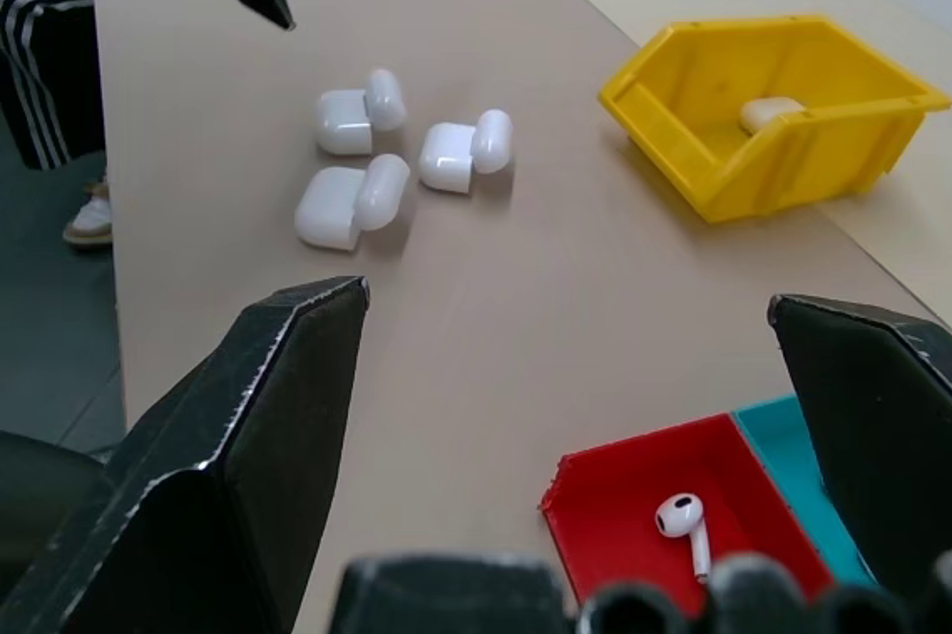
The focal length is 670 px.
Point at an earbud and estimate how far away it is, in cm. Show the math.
Pixel: (347, 112)
Opposite edges: (317, 136), (401, 98)
Size in the image = √((401 − 317)² + (136 − 98)²) = 92 px
Physical size ≈ 5.1 cm
Depth = focal length × physical size / size in the image = 670 × 5.1 / 92 = 37.1 cm
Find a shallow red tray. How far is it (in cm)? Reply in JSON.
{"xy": [604, 495], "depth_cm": 23.7}
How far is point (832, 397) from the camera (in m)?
0.083
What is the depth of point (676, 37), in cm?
39.6
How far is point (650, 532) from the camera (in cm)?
23.0
